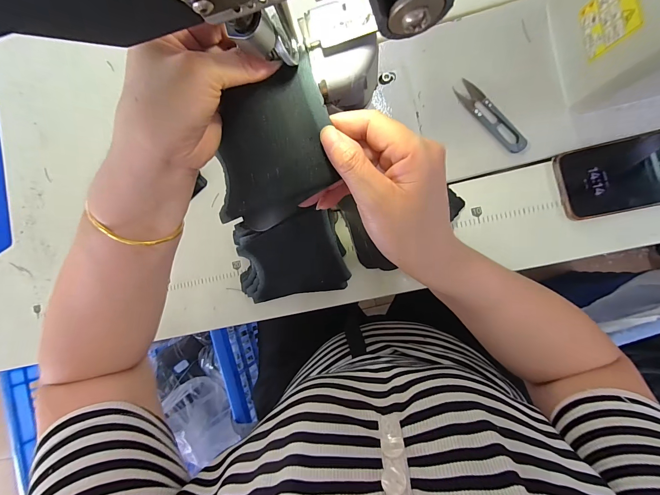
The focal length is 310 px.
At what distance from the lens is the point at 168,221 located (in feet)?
0.722

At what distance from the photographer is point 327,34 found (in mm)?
189

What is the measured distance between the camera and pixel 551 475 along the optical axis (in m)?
0.180

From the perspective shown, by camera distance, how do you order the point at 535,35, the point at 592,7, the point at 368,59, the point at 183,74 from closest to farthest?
the point at 183,74
the point at 368,59
the point at 592,7
the point at 535,35

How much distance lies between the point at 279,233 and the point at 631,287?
24.17 inches

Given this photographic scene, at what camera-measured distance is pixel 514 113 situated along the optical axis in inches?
13.80

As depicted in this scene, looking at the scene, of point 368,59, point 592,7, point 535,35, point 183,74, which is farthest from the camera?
point 535,35

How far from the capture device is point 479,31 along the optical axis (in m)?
0.349

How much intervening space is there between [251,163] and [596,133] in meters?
0.375

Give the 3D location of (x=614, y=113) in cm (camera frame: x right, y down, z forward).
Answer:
(30.6, -14.4, 33.5)

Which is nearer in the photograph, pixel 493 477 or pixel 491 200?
pixel 493 477

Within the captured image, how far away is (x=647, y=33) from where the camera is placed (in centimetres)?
24.0

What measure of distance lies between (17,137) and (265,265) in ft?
1.429

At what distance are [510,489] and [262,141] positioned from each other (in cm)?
25.5

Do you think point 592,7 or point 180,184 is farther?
point 592,7

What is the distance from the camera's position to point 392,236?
7.85 inches

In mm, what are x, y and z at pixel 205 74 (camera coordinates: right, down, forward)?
(-68, -95, 171)

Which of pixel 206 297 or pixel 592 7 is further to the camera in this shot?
pixel 206 297

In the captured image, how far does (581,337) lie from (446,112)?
0.264 metres

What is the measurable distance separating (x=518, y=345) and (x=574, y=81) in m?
0.280

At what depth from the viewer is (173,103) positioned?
16.9cm

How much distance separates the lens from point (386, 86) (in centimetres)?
36.1

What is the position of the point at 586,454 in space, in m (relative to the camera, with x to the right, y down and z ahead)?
(0.174, 0.141, 0.211)
